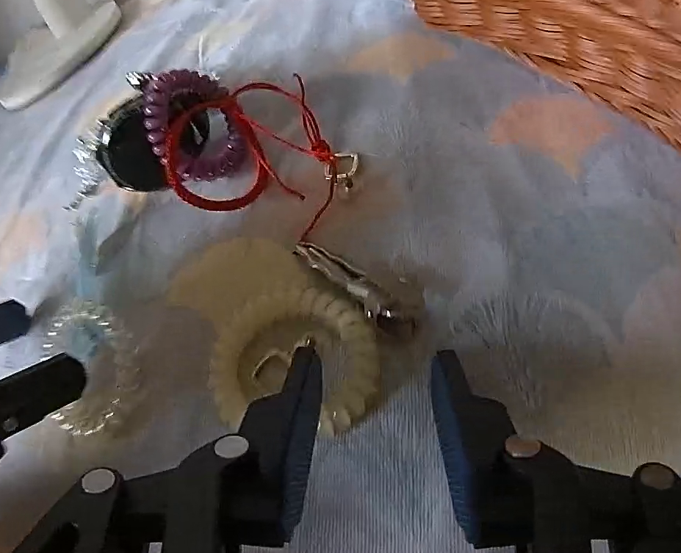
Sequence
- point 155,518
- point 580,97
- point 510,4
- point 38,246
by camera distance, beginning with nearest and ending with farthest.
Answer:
point 155,518 → point 510,4 → point 580,97 → point 38,246

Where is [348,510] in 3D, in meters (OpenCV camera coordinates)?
(0.001, 0.067, 0.117)

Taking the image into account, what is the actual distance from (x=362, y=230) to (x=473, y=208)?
0.042m

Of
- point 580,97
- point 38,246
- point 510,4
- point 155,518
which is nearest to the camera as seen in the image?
point 155,518

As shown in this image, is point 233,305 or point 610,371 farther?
point 233,305

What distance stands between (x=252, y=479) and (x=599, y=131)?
0.184 m

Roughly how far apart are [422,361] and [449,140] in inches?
3.78

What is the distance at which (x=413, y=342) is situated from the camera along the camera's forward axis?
139 millimetres

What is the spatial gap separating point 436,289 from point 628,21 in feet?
0.373

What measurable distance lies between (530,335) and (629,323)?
34 mm

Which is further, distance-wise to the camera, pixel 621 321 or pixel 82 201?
pixel 82 201

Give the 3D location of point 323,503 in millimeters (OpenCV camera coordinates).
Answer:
(-6, 66, 120)

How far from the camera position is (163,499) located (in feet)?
0.233

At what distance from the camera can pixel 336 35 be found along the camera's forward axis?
9.60 inches

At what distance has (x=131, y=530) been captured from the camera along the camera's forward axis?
67 millimetres

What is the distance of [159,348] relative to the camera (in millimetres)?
160

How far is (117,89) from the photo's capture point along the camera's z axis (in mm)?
282

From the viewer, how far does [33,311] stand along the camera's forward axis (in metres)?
0.187

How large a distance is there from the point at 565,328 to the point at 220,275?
125 millimetres

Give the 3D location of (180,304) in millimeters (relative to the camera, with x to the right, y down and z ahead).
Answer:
(-62, 11, 168)

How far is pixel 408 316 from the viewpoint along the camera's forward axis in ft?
0.470

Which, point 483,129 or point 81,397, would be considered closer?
point 81,397

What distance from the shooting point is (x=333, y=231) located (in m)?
0.168
